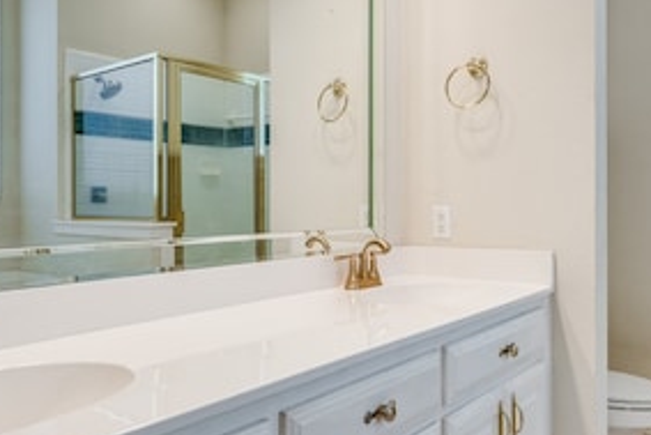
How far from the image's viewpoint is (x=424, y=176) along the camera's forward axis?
2.02 metres

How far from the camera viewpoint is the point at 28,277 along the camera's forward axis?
1.18 meters

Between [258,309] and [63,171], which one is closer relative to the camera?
[63,171]

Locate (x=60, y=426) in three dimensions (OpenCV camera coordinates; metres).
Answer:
(-0.29, 0.24, 0.71)

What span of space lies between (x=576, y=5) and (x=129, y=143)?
4.17 ft

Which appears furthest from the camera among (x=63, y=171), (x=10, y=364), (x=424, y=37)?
(x=424, y=37)

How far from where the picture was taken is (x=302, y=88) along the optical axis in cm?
181

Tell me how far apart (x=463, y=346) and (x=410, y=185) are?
844 millimetres

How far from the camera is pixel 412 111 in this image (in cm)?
204

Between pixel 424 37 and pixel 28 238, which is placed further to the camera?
pixel 424 37

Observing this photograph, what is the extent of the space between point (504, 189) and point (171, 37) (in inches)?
41.3

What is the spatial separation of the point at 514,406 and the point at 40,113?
1.26 meters

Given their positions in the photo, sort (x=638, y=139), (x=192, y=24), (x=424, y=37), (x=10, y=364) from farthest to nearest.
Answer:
(x=638, y=139), (x=424, y=37), (x=192, y=24), (x=10, y=364)

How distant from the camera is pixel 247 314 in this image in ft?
4.76

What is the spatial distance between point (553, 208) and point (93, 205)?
48.5 inches

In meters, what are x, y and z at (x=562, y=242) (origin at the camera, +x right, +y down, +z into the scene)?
(0.70, 0.07, 1.71)

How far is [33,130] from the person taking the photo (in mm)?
1192

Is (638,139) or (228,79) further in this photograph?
(638,139)

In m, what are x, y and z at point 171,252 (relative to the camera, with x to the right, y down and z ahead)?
(-0.35, 0.08, 1.42)

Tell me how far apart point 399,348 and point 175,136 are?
2.48 ft

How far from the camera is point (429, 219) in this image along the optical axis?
6.59 feet

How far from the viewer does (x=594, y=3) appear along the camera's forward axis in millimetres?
1642

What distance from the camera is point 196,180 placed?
1.53 metres
